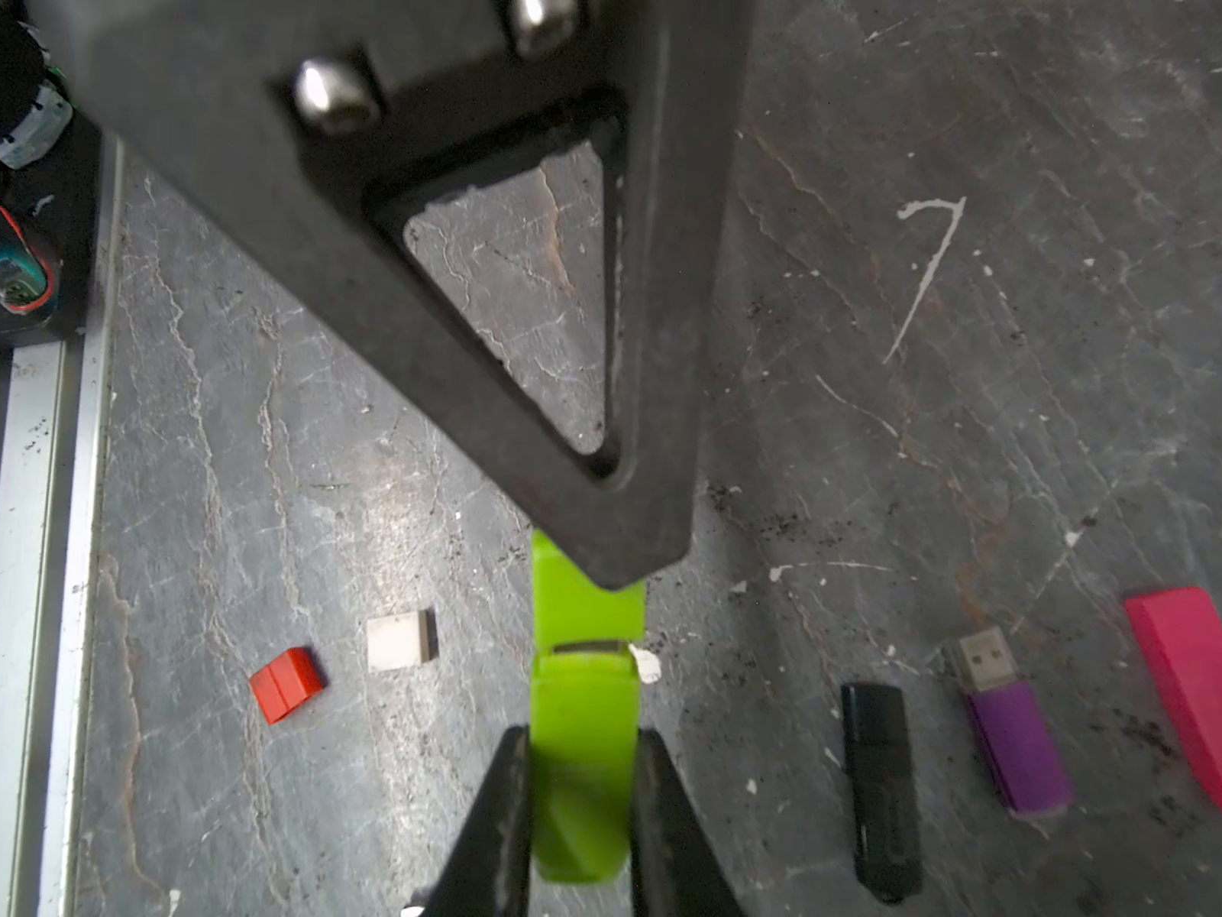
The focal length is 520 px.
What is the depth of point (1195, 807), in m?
0.150
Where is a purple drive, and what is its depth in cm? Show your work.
Location: (1013, 737)
Opposite edges: (978, 740), (1040, 713)
Size in pixels = sqrt((1040 - 978)^2 + (740 - 713)^2) = 68 px
Physical size ≈ 1.9 cm
Depth = focal length * physical size / size in pixels = 520 * 1.9 / 68 = 14.5 cm
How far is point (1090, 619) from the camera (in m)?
0.161
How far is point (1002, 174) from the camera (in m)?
0.193
